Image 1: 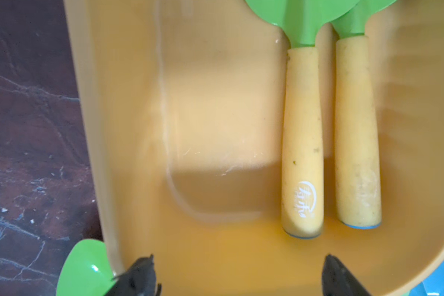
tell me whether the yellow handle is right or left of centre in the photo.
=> right
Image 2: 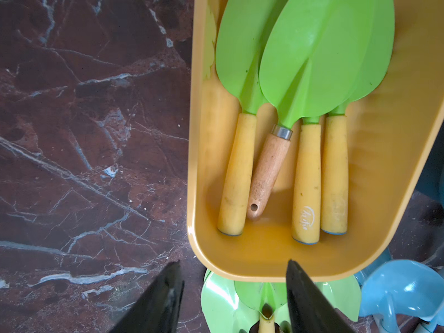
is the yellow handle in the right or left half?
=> right
